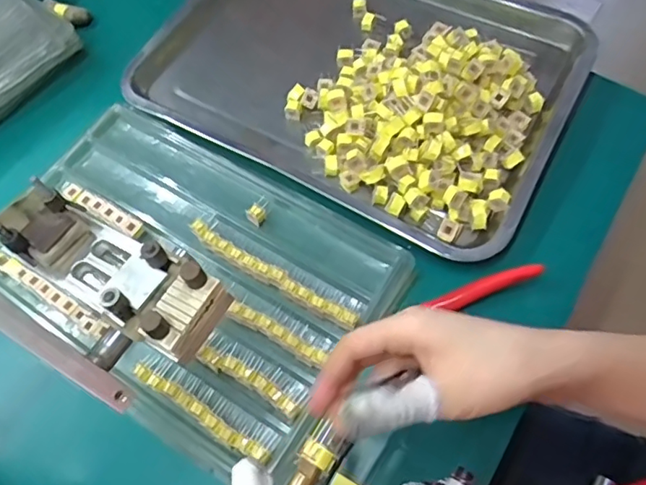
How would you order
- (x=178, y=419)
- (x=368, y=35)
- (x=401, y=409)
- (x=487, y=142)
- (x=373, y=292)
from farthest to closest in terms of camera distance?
(x=368, y=35) → (x=487, y=142) → (x=373, y=292) → (x=178, y=419) → (x=401, y=409)

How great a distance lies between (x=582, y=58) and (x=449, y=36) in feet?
0.416

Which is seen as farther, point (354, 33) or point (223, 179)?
point (354, 33)

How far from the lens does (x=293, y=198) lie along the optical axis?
470 millimetres

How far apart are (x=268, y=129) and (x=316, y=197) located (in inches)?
3.63

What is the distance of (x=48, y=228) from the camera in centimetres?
29.0

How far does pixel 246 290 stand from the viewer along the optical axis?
44.2cm

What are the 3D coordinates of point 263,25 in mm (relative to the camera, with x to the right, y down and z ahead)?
(-60, -219, 552)

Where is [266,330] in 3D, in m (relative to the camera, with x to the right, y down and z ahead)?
(-0.042, 0.065, 0.416)

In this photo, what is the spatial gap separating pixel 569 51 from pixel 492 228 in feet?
0.681

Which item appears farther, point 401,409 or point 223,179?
point 223,179

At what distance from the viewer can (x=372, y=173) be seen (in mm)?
459

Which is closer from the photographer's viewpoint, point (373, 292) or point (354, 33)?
point (373, 292)

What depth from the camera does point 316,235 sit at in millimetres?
458

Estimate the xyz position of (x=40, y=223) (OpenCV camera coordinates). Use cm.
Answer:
(-15.1, -1.0, 29.4)

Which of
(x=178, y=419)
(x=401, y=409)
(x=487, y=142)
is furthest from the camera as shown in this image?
(x=487, y=142)

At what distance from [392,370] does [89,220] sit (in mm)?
191

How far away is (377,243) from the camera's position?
1.462ft

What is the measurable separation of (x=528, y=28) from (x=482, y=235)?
23.4 centimetres

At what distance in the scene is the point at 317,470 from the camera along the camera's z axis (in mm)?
280

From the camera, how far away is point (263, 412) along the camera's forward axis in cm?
39.6

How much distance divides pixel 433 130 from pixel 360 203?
3.29 inches

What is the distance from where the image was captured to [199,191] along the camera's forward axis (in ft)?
1.592
